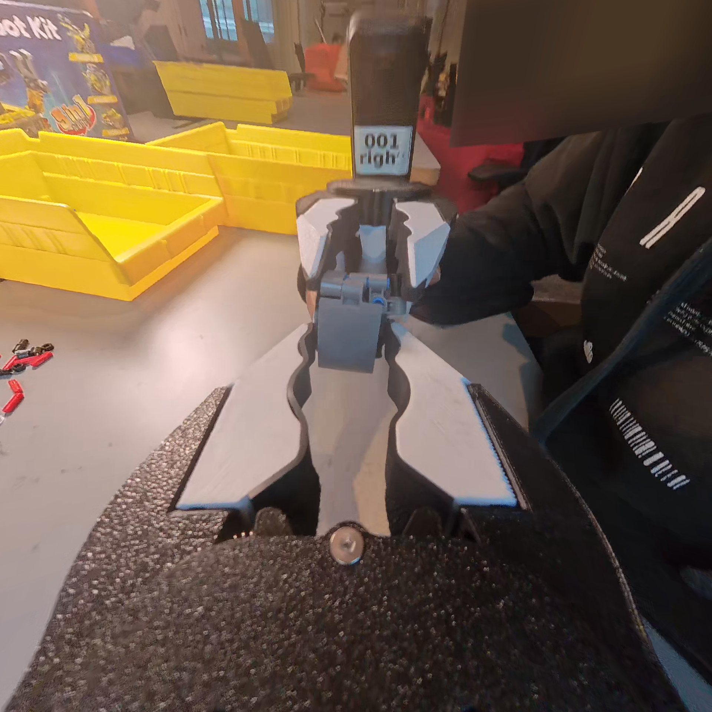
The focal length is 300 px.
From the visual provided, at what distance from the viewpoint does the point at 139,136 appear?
25.09 inches

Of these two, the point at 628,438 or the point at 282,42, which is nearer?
the point at 628,438

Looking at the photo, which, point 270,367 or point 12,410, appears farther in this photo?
point 12,410

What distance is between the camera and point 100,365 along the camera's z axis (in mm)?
259

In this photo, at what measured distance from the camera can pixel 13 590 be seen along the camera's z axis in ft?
0.495

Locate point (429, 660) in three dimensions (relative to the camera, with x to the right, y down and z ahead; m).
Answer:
(0.010, 0.041, 0.040)

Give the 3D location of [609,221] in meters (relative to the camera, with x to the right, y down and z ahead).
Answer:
(0.186, -0.099, 0.220)

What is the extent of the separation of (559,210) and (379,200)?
20.0 cm

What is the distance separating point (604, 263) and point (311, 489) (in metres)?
0.255

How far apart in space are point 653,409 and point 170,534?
0.709 feet

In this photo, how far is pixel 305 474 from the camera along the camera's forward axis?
2.79 inches

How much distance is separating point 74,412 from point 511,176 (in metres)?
1.077

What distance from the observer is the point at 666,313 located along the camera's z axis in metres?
0.160

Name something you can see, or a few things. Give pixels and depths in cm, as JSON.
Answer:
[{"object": "grey brick assembly", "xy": [345, 334], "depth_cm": 12.1}, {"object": "bench", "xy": [115, 385], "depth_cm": 24.5}]

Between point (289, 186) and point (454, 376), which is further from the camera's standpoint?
point (289, 186)

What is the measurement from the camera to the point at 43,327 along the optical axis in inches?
11.31

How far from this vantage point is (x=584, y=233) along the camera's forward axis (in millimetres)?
261

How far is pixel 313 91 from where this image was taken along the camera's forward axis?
8.759 ft
